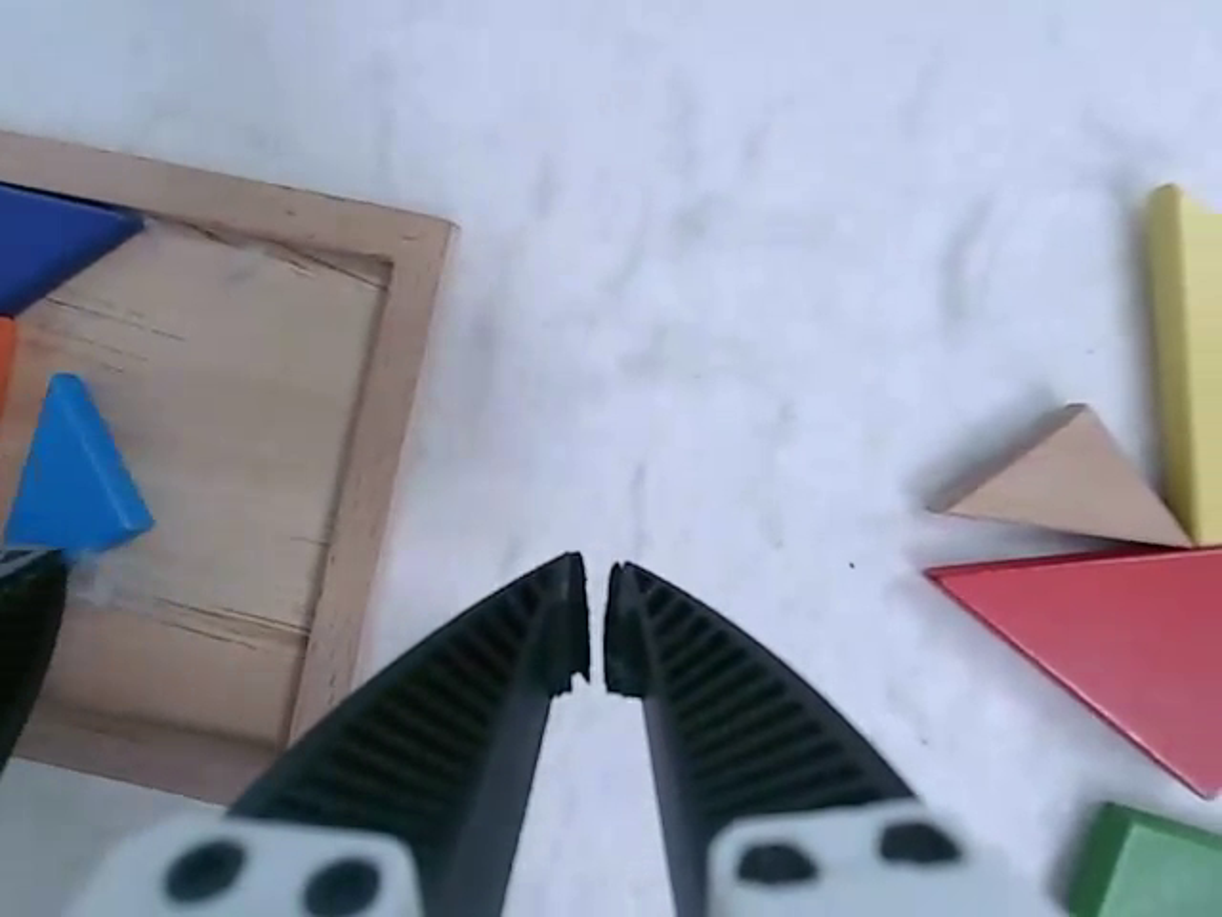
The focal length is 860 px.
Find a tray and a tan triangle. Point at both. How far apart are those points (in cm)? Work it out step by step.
Tray: pixel (373, 480), depth ~ 17.1 cm
Tan triangle: pixel (1070, 488), depth ~ 15.8 cm
Gap in the image plane ~ 13.0 cm
Depth gap = 17.1 - 15.8 = 1.3 cm
Straight-line distance = sqrt(gap in the image plane**2 + depth gap**2) = sqrt(13.0**2 + 1.3**2) = 13.1 cm
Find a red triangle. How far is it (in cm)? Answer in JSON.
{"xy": [1108, 633], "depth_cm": 16.0}
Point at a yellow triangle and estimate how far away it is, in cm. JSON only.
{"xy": [1184, 365], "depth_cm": 15.8}
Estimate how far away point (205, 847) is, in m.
0.074
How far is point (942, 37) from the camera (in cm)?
16.4
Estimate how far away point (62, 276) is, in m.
0.170
